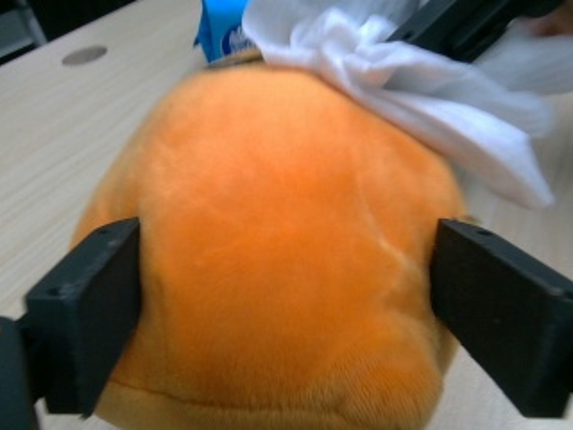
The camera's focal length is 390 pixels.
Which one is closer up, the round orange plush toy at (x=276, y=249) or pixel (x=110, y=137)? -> the round orange plush toy at (x=276, y=249)
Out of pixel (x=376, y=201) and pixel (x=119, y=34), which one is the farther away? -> pixel (x=119, y=34)
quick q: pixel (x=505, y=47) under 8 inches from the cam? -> yes
